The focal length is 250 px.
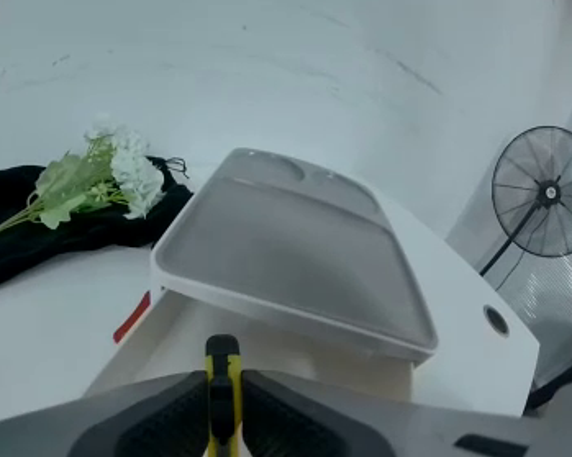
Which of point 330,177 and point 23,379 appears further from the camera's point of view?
point 330,177

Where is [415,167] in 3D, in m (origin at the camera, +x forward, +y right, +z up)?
(0.914, 0.486, 0.227)

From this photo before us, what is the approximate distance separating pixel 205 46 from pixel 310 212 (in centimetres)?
31.4

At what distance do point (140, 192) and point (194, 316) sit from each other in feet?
0.476

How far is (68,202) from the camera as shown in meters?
0.190

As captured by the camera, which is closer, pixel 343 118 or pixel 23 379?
pixel 23 379

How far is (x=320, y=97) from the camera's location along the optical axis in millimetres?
508

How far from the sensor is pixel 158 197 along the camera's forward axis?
0.247m

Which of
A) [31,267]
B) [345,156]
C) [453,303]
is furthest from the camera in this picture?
[345,156]

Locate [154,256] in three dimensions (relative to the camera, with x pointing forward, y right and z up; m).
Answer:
(0.131, -0.077, -0.016)

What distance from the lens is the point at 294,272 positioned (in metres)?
0.161

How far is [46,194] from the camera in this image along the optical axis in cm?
18.8

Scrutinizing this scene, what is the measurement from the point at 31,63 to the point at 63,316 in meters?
0.340

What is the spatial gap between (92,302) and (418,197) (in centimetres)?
121.2

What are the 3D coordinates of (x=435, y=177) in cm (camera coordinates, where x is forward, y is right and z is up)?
(107.3, 66.5, 22.9)

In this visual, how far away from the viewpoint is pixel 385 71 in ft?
1.835

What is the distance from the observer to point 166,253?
0.137 m

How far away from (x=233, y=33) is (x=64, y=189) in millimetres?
341

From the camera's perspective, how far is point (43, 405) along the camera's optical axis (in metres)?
0.088

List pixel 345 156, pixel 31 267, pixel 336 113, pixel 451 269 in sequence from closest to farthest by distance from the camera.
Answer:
pixel 31 267
pixel 451 269
pixel 336 113
pixel 345 156

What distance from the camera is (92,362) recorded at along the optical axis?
127 mm

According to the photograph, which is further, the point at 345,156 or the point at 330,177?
the point at 345,156

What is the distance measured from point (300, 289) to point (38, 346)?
203 mm
